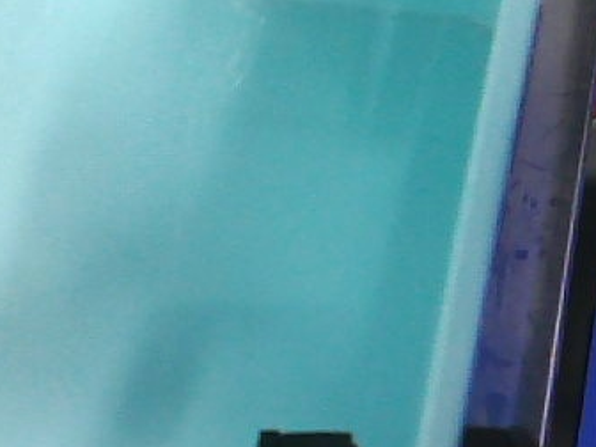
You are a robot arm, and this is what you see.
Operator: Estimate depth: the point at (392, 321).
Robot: 21.1 cm
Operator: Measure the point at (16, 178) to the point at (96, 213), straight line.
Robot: 2.1 cm
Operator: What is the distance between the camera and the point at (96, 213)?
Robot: 22.0 cm
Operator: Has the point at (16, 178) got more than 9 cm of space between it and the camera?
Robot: yes
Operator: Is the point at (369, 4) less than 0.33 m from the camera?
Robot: yes
